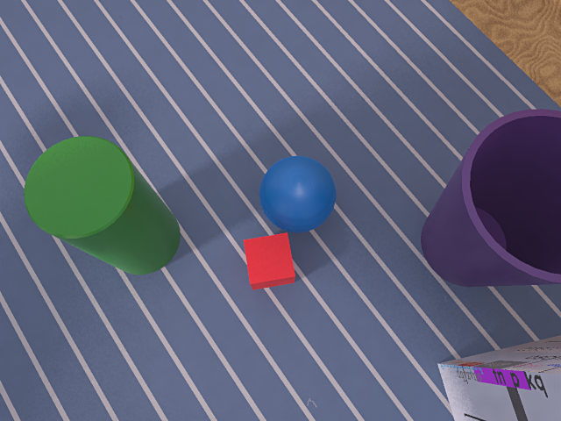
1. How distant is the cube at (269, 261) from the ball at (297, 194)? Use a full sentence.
The cube at (269, 261) lies at a distance from the ball at (297, 194) of about 0.036 m.
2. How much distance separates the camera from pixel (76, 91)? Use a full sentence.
The camera is separated from pixel (76, 91) by 0.271 m.
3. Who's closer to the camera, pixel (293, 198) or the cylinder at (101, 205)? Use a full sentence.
Comparing pixel (293, 198) and the cylinder at (101, 205), the smaller distance from the camera belongs to the cylinder at (101, 205).
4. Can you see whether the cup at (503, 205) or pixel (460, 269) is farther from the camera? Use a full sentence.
Seen from the camera, of the cup at (503, 205) and pixel (460, 269) the further one is the cup at (503, 205).
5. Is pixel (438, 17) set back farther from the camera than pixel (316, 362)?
yes
